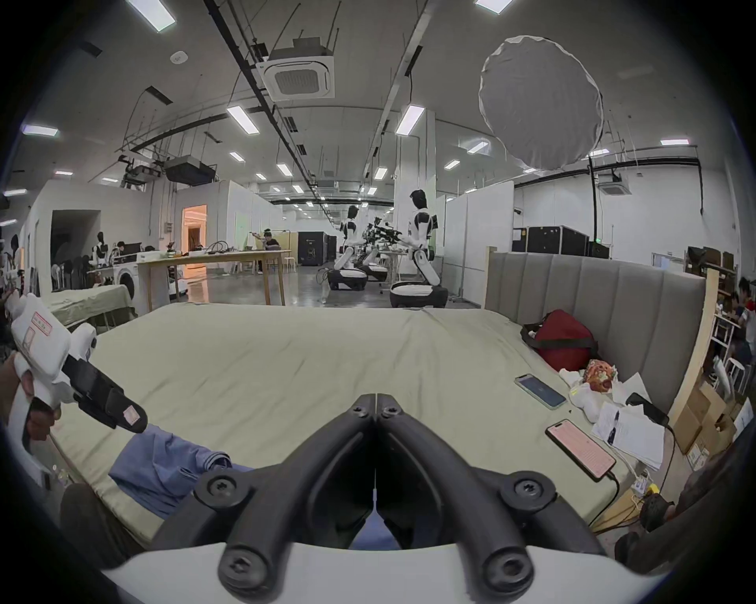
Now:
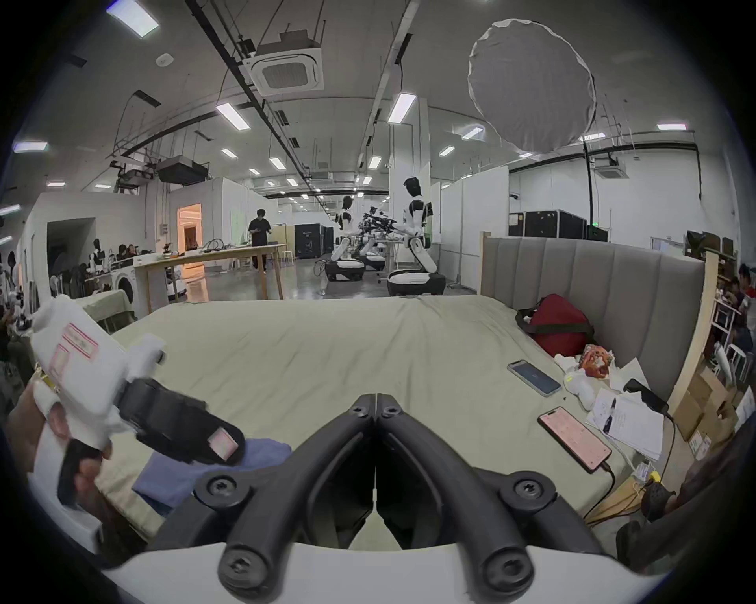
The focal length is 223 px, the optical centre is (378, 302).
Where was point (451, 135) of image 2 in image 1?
[456, 149]
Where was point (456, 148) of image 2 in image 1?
[462, 161]
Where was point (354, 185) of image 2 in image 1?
[359, 194]
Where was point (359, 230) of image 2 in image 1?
[362, 240]
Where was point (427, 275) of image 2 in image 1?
[429, 287]
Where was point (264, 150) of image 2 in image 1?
[271, 155]
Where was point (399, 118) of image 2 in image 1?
[407, 130]
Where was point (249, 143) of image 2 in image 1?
[257, 147]
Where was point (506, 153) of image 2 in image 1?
[510, 168]
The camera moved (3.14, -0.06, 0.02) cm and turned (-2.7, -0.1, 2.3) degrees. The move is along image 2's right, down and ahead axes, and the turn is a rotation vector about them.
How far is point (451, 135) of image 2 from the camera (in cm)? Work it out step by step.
In image 1: (456, 149)
Lens distortion: too large to triangulate
Depth by eye ≈ 593.3 cm
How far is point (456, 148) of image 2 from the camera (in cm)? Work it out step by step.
In image 1: (462, 161)
Lens distortion: too large to triangulate
Depth by eye ≈ 663.1 cm
